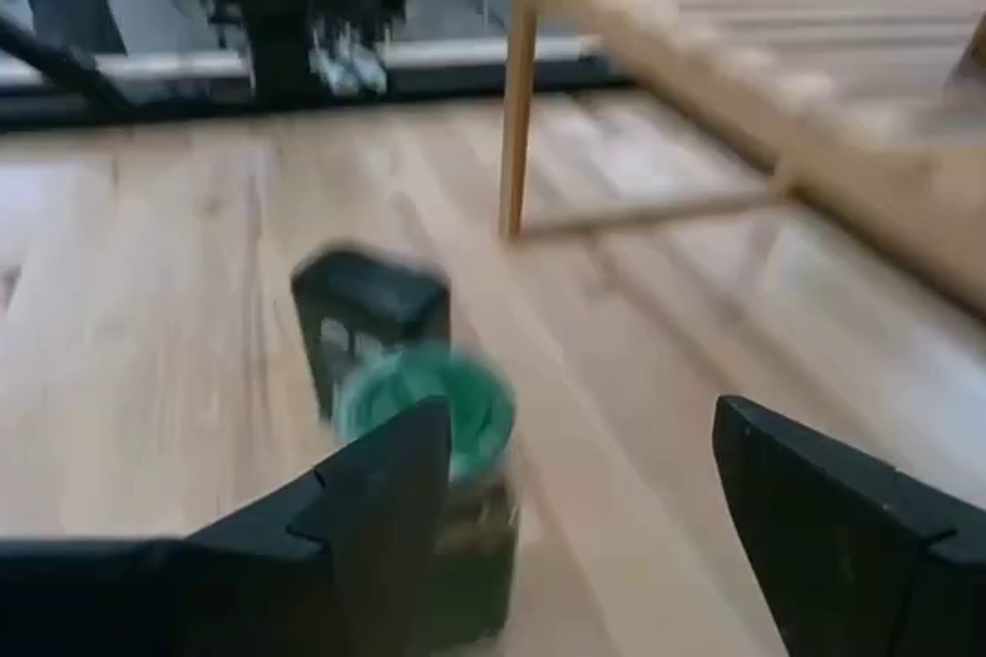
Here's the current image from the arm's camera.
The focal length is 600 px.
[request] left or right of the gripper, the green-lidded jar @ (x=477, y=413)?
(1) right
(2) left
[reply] 2
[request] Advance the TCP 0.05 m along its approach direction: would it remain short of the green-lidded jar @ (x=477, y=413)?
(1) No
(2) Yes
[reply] 1
